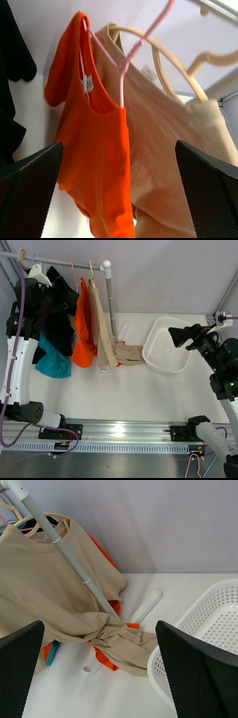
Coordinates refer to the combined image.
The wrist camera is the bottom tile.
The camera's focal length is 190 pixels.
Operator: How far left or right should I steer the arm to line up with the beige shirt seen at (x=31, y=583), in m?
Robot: left: 0.136 m
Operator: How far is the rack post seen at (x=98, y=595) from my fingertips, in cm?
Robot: 37.7 cm
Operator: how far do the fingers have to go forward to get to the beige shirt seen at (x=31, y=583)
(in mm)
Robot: 183 mm
